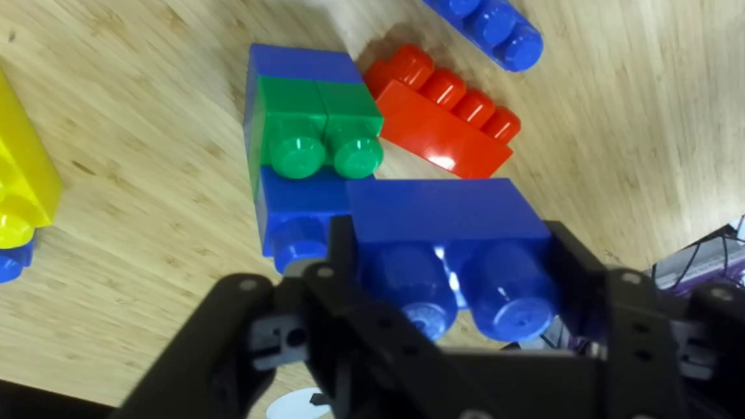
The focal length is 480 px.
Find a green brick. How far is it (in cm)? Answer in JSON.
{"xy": [353, 116], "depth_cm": 25.0}
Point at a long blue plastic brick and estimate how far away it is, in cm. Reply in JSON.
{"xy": [440, 228], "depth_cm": 15.0}
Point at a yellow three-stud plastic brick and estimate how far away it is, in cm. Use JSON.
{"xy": [2, 178], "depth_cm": 25.2}
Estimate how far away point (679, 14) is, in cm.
35.5
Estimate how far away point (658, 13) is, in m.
0.35
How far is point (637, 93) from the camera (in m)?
0.40
